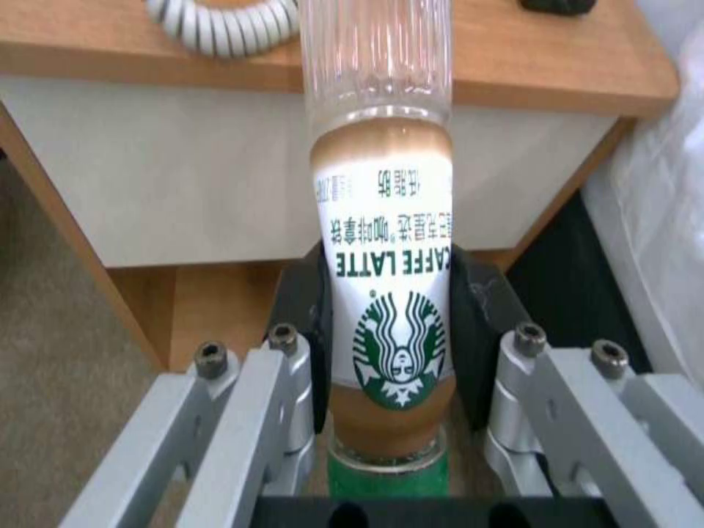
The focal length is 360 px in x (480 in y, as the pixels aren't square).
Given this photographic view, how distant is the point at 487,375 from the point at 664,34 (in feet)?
0.959

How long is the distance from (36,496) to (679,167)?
0.698m

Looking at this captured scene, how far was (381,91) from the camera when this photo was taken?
0.328 feet

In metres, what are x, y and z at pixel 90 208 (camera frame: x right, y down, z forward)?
(-0.176, -0.029, 0.240)

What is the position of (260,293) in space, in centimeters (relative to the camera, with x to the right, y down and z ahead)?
(-13.4, 3.1, 53.1)

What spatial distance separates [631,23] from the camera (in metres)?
0.251

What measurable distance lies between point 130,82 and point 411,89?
0.434ft

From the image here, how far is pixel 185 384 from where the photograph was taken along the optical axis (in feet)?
0.240

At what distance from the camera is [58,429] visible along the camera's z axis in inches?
18.93

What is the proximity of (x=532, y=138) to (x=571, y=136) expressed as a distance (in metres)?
0.031

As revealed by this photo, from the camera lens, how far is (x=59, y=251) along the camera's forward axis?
572 mm

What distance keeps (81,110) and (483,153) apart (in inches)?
9.44

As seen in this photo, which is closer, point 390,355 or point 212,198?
point 390,355

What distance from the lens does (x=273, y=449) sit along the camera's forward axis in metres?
0.070

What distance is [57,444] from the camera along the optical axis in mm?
475

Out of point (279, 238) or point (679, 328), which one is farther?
point (279, 238)

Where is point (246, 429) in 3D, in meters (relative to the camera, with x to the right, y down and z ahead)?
(-0.018, 0.021, 0.062)

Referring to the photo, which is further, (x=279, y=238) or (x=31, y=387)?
(x=31, y=387)

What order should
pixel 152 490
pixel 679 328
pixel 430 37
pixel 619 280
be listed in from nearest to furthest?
pixel 152 490, pixel 430 37, pixel 679 328, pixel 619 280

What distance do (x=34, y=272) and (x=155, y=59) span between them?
0.571 metres

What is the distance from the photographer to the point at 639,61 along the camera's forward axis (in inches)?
9.15

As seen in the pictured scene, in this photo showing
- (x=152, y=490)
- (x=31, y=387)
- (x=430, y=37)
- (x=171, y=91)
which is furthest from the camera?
(x=31, y=387)

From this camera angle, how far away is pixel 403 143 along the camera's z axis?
10.1cm
